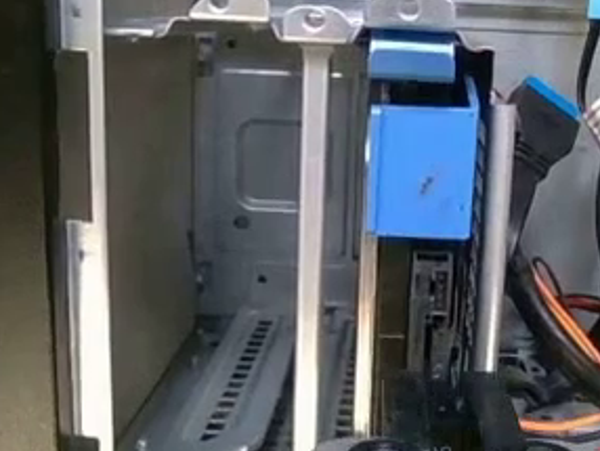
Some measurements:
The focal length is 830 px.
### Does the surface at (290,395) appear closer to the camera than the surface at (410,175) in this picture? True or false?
False.

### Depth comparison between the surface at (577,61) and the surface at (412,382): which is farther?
The surface at (577,61).

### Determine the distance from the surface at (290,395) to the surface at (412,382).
3.9 inches.

